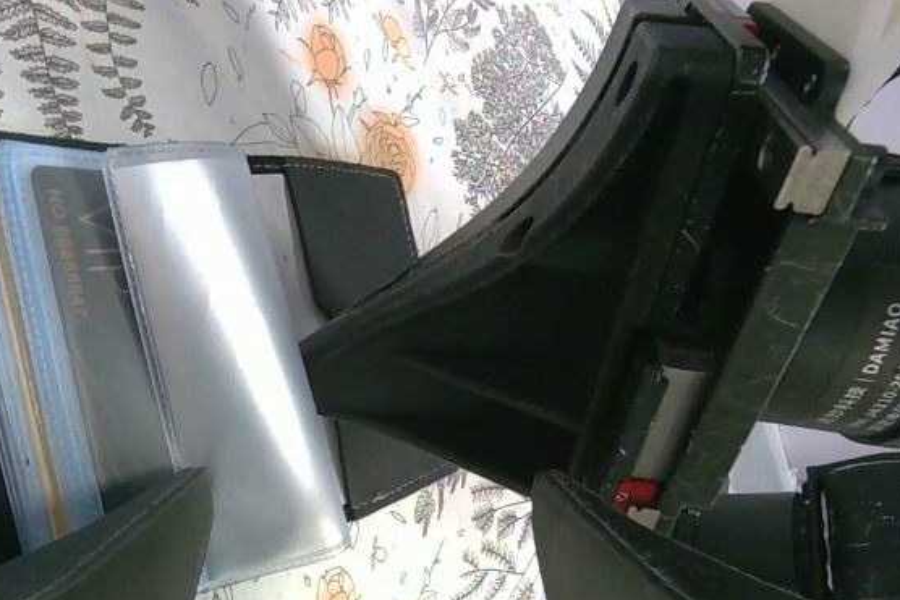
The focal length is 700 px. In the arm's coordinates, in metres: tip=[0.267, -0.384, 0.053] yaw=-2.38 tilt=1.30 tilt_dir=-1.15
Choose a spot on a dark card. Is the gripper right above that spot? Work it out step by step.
Dark card: pixel (118, 405)
Where the gripper would land: (321, 485)
Offset right in the image ≈ -0.042 m
Offset up in the image ≈ 0.014 m
Image right, in the arm's axes = (cos(yaw), sin(yaw)) = (cos(-2.38), sin(-2.38)) = (-0.724, -0.690)
Image up, in the arm's axes = (-sin(yaw), cos(yaw)) = (0.690, -0.724)
Move = offset right × image right + offset up × image up = -0.042 × (-0.724, -0.690) + 0.014 × (0.690, -0.724) = (0.040, 0.019) m
Target = tip + move = (0.267, -0.384) + (0.040, 0.019) = (0.307, -0.365) m
Length of the move = √(0.040² + 0.019²) = 0.044 m
Lined up (within 0.02 m)? 0.044 ≥ 0.02, so no
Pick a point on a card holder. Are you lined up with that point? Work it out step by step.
Card holder: pixel (347, 198)
Where the gripper would land: (321, 485)
Offset right in the image ≈ 0.024 m
Offset up in the image ≈ 0.090 m
Image right, in the arm's axes = (cos(yaw), sin(yaw)) = (cos(-2.38), sin(-2.38)) = (-0.724, -0.690)
Image up, in the arm's axes = (-sin(yaw), cos(yaw)) = (0.690, -0.724)
Move = offset right × image right + offset up × image up = 0.024 × (-0.724, -0.690) + 0.090 × (0.690, -0.724) = (0.045, -0.082) m
Target = tip + move = (0.267, -0.384) + (0.045, -0.082) = (0.312, -0.466) m
Length of the move = √(0.045² + (-0.082)²) = 0.094 m
Lined up (within 0.02 m)? 0.094 ≥ 0.02, so no
